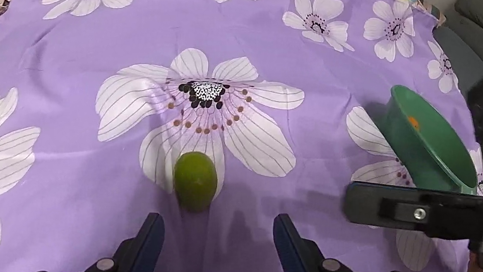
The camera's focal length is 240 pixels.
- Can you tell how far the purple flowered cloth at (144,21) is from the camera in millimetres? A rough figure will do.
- Approx. 359 millimetres.
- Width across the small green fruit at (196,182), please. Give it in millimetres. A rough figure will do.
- Approx. 33 millimetres.
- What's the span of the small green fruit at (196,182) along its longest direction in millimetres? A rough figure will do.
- Approx. 47 millimetres.
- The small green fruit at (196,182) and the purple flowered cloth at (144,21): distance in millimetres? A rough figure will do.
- Approx. 345 millimetres.
